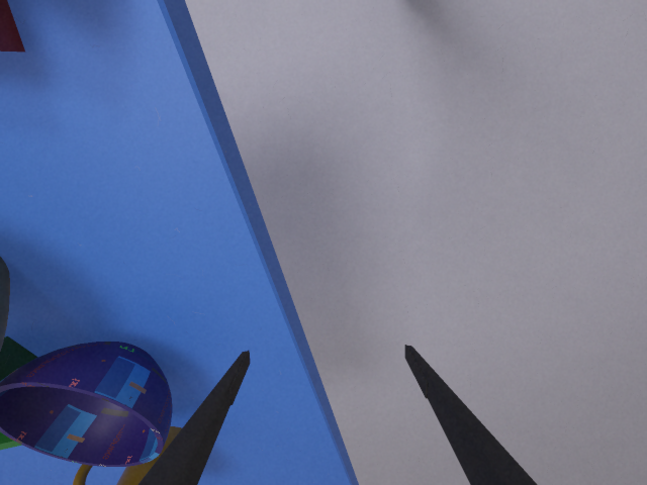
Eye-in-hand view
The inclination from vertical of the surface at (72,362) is 14°.
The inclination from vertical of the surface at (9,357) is 0°.
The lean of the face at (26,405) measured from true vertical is 16°.
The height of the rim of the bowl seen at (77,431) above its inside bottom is 54 millimeters.
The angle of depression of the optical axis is 58°.
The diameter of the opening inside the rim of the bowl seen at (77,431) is 113 millimeters.
